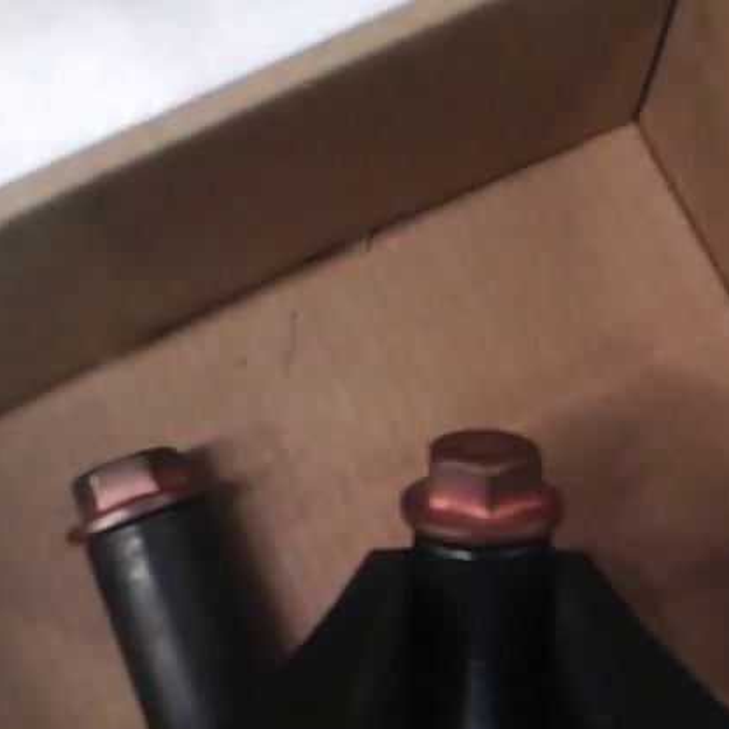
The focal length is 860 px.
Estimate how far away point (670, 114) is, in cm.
13.9
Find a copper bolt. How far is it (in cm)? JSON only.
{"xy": [484, 495], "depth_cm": 9.9}
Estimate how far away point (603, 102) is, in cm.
14.3
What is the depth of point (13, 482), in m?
0.14
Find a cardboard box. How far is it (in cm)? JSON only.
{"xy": [617, 258], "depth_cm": 15.1}
